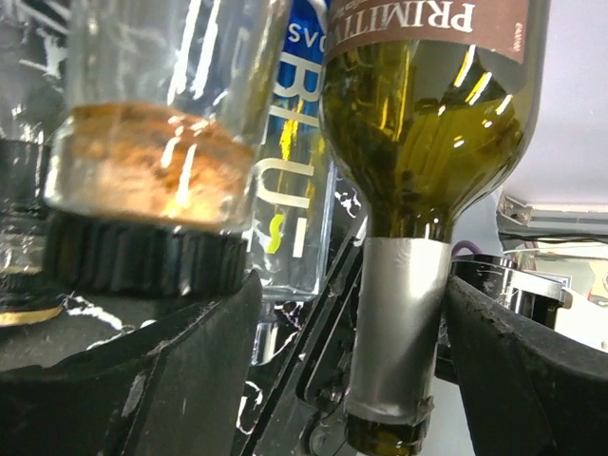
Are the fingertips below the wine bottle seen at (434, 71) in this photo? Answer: Yes
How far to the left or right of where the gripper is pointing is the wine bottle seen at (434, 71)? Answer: 24 mm to the right
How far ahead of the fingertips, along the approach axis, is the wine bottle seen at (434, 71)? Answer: Around 22 mm
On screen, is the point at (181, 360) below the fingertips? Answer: Yes
